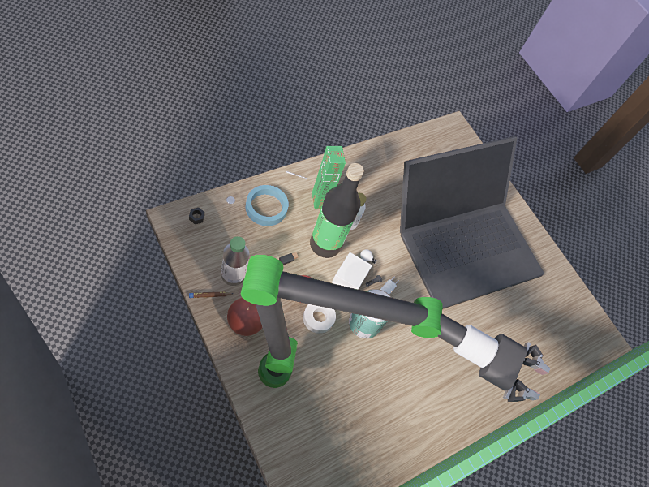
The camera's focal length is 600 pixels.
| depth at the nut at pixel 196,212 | 1.37 m |
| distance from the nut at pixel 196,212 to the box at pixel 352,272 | 0.38 m |
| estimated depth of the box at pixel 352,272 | 1.34 m |
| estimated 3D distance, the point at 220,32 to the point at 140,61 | 0.40 m |
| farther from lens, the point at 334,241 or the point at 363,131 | the point at 363,131 |
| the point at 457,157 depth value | 1.40 m |
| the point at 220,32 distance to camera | 2.76 m |
